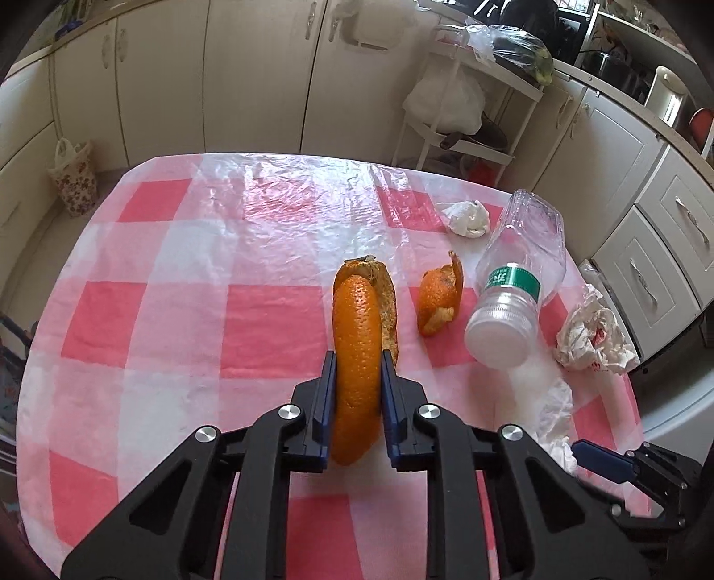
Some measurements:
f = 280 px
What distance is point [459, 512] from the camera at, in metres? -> 0.040 metres.
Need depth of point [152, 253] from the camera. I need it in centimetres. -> 14.4 centimetres.
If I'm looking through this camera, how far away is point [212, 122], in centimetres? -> 74.1 centimetres.
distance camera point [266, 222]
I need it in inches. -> 7.2 inches.
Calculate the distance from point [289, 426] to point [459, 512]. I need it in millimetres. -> 52 millimetres.
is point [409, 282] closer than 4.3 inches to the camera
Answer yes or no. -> No.
